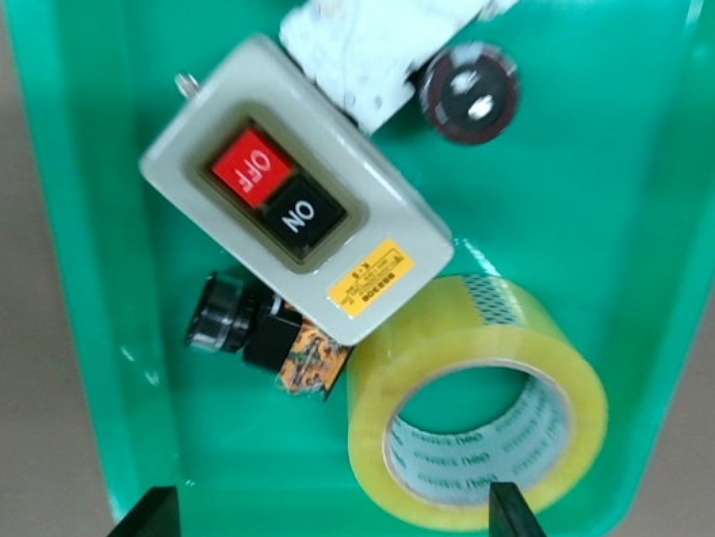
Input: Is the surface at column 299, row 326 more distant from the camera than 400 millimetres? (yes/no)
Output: No
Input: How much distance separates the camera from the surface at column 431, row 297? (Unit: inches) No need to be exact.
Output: It's roughly 9 inches from the lens.
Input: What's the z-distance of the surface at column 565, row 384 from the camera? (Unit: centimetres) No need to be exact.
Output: It's 21 centimetres away.
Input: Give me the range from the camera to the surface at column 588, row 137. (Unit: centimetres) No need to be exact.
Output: I'd say 22 centimetres.
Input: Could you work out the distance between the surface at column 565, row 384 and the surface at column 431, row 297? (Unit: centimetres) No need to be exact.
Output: Around 6 centimetres, point to point.
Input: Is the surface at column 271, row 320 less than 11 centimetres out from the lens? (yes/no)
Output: No
